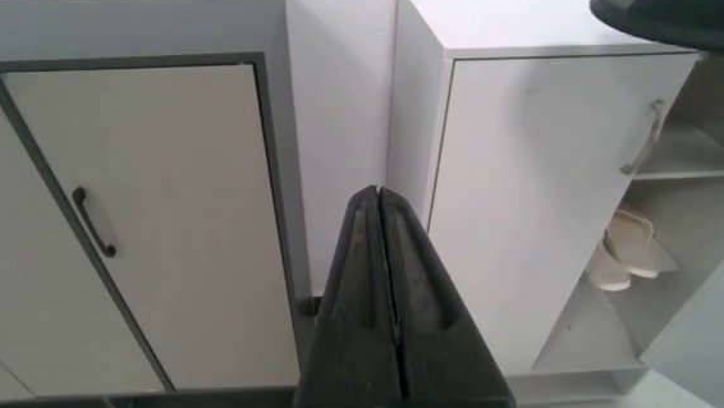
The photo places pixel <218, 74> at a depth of 37 centimeters.
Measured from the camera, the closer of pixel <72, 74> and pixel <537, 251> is pixel <72, 74>.
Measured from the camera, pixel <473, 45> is 38 centimeters away.
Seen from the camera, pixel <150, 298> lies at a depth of 54 centimeters.
